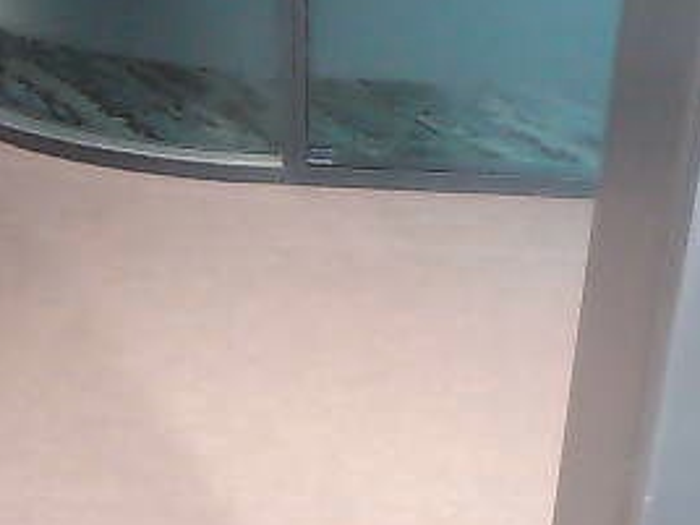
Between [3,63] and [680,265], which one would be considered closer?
[680,265]

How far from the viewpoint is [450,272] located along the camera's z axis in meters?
1.933

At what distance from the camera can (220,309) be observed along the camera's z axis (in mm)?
1792

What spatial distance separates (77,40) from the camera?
2280 mm

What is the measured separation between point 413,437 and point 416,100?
0.899 metres

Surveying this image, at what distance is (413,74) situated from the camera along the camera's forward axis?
221.1cm

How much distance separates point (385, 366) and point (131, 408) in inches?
13.47

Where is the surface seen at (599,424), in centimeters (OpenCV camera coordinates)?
(7.0, 4.6, 32.6)

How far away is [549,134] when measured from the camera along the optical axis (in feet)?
7.471

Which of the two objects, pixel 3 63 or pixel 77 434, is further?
pixel 3 63

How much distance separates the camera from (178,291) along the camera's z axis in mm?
1839

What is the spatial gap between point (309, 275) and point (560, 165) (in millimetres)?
651

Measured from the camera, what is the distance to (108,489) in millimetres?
1392

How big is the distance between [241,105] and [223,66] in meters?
0.076

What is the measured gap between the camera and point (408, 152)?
7.457 ft

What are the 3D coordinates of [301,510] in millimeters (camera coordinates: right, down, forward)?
(-55, 284, 1363)

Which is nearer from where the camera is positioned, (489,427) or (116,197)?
(489,427)
